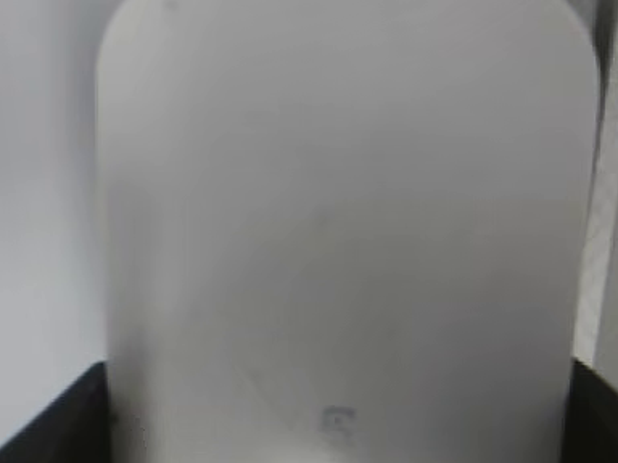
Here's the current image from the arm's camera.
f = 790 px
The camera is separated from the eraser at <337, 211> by 3.8 inches.
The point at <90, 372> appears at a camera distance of 4.4 inches.
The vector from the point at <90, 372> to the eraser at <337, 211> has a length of 1.7 inches.
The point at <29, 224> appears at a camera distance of 5.7 inches.
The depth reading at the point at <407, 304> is 3.9 inches.
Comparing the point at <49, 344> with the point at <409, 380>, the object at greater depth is the point at <49, 344>.
